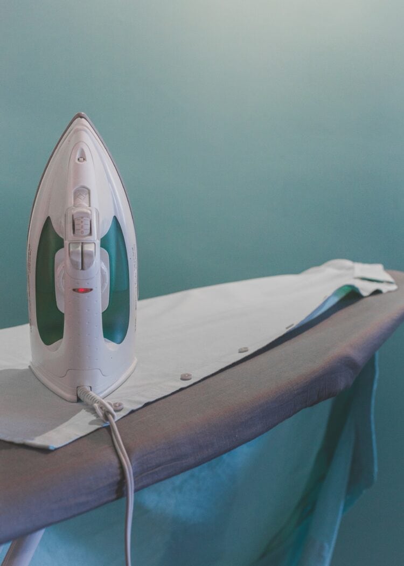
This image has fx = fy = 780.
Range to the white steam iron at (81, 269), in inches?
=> Around 29.7 inches.
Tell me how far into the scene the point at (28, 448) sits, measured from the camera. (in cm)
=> Estimated at 67.1 centimetres.
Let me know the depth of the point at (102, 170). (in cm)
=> Its depth is about 79.9 centimetres.
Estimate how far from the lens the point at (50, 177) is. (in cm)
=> The depth is 80.2 centimetres.
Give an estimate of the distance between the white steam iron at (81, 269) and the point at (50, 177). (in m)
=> I'd say 0.114 metres.
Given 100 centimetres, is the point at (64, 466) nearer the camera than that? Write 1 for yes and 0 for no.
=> 1
